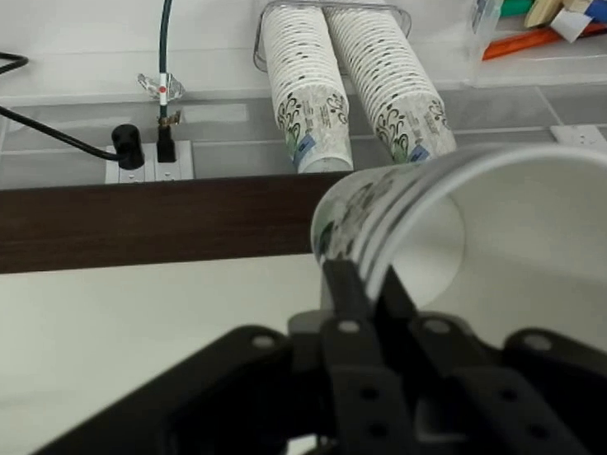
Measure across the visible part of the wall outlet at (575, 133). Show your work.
True size ≈ 8.6 cm
Endpoints: (550, 128), (606, 141)
Size in pixels = √((606 − 550)² + (141 − 128)²) = 57 px
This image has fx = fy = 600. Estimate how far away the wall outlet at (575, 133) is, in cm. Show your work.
Depth = focal length × true size / size in pixels = 600 × 8.6 / 57 = 90.5 cm
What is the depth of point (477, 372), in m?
0.104
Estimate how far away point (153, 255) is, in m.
0.305
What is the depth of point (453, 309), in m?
0.239
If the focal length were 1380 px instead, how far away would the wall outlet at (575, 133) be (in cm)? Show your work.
Depth = focal length × true size / size in pixels = 1380 × 8.6 / 57 = 208.2 cm
